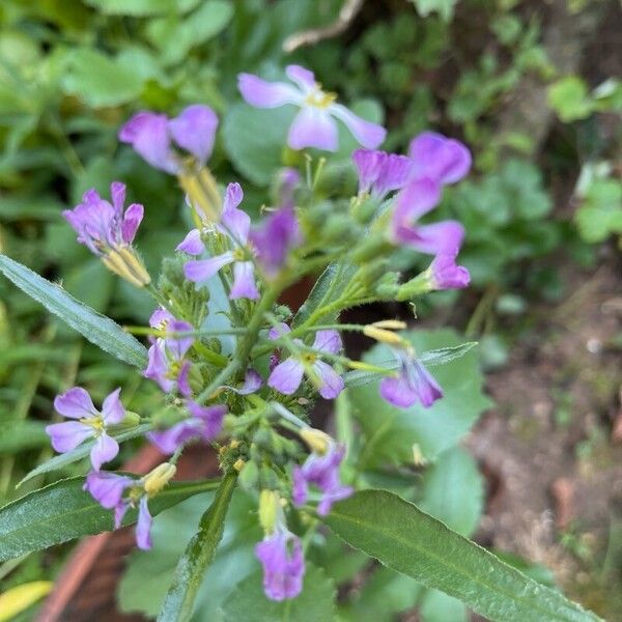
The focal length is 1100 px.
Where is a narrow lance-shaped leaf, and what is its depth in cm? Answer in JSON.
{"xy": [198, 556], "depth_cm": 21.2}
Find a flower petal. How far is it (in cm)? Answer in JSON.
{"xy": [266, 91], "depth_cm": 18.8}
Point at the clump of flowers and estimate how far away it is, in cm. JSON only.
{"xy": [266, 331], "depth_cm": 20.6}
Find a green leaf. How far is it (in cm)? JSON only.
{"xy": [172, 546], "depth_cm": 29.1}
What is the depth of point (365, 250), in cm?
18.0
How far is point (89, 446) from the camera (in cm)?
20.2
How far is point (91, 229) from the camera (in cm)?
19.8
